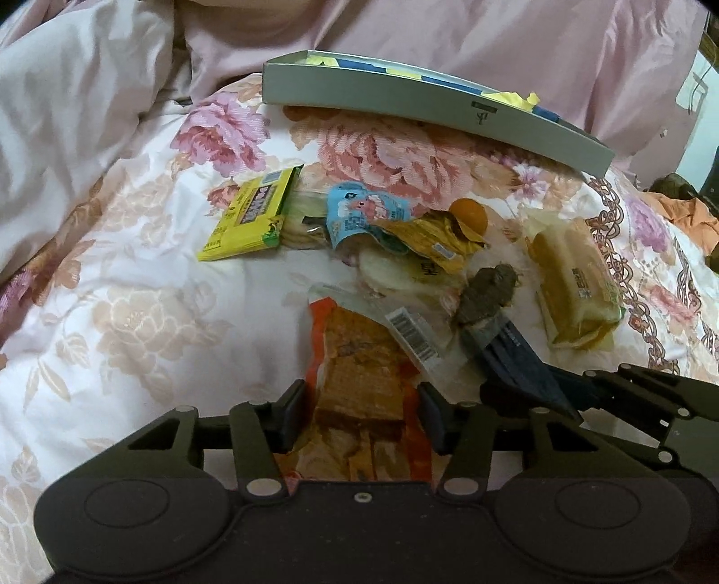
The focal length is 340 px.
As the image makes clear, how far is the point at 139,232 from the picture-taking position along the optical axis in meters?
0.218

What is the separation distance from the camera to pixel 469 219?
248 mm

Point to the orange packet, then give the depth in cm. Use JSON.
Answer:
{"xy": [360, 373], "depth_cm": 13.9}

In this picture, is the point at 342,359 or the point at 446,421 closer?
the point at 446,421

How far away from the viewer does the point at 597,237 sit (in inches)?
12.52

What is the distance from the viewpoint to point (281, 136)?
0.912 feet

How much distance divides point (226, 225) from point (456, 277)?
0.155 metres

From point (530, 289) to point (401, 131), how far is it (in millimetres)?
179

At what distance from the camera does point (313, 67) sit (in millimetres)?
204

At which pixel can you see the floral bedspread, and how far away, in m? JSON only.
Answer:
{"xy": [135, 324], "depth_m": 0.155}

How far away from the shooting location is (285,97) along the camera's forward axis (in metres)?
0.224

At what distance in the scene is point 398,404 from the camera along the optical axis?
0.130 metres

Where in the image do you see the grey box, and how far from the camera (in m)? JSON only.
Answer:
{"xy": [432, 106], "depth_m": 0.230}

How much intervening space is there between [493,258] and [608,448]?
0.219m

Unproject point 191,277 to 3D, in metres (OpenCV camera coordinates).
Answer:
(-0.106, -0.020, 0.188)

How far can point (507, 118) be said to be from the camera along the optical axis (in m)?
0.232

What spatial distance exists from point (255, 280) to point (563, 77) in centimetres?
69.7

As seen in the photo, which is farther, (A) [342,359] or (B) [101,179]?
(B) [101,179]

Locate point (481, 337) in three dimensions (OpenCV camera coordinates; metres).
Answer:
(0.067, 0.016, 0.182)

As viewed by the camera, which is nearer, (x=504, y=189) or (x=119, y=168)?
(x=119, y=168)
